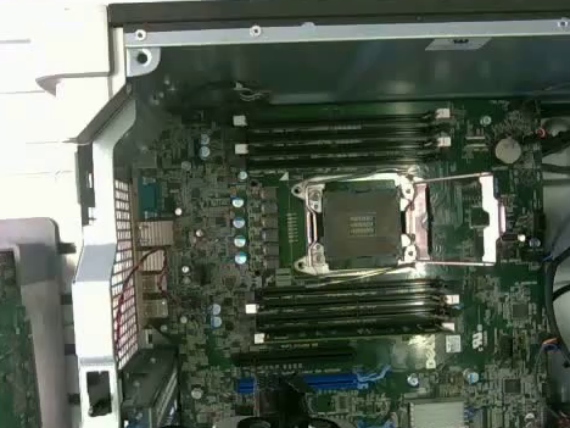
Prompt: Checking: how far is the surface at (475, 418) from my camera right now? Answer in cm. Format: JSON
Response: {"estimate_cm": 36.8}

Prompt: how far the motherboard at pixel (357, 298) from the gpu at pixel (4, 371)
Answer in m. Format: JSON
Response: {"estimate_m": 0.249}

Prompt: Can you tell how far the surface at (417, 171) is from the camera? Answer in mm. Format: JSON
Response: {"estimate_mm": 365}

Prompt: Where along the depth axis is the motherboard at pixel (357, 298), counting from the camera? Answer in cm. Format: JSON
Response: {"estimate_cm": 35.9}

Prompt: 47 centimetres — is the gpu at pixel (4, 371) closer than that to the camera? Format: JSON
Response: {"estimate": true}

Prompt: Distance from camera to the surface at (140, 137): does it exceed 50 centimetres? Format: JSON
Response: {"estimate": false}

